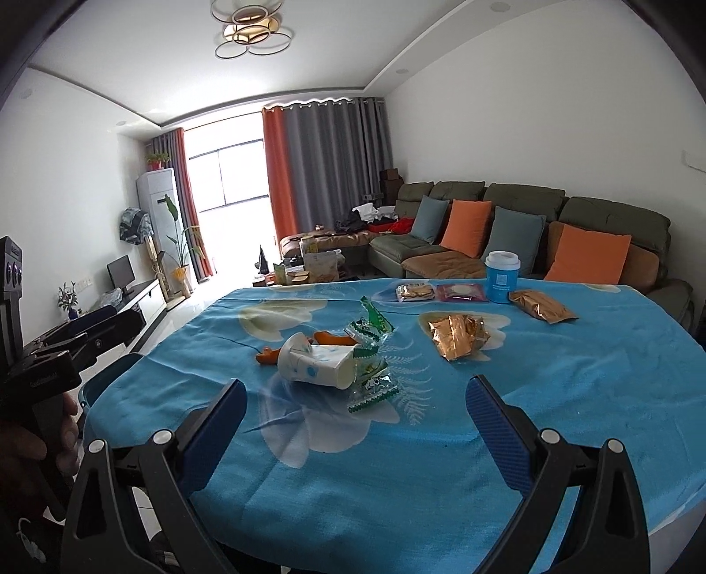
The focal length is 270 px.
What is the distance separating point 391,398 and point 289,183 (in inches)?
149.74

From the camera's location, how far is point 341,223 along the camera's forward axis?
9.794 ft

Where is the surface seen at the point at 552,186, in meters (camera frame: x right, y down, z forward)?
(1.356, -0.823, 1.359)

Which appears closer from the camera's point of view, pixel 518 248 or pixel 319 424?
pixel 319 424

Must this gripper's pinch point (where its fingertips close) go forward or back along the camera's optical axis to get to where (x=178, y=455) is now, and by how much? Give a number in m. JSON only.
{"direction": "back", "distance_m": 0.071}

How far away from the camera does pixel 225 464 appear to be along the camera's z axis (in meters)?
0.185

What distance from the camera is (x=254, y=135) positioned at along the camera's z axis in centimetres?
323.6

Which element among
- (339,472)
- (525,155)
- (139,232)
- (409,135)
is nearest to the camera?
(339,472)

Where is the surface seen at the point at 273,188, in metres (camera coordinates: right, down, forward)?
(-1.146, -1.652, 3.453)

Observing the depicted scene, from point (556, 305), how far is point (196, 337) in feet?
1.961

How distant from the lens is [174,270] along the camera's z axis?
9.525ft

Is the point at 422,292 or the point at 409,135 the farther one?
the point at 409,135

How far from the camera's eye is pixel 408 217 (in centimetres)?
279.5

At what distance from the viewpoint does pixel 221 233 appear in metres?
3.693

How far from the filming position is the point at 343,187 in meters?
3.714

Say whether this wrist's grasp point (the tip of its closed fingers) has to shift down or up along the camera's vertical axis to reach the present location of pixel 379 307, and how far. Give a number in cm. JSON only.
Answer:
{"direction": "up", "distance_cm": 3.3}

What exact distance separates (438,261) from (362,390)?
1597 mm

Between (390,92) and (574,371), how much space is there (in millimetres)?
4275

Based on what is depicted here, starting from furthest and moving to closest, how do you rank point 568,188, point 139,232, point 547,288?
point 139,232 > point 568,188 > point 547,288

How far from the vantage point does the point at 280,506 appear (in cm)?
15.2

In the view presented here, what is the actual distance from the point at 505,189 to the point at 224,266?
3.864 m

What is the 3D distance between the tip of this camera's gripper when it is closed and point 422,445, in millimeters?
117

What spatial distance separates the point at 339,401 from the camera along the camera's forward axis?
10.09 inches

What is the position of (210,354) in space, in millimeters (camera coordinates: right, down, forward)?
(-213, 71, 355)

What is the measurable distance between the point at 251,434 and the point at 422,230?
233.2cm

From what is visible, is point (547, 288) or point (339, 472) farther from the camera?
point (547, 288)

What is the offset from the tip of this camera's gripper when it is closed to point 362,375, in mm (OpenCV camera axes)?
(7, 33, 136)
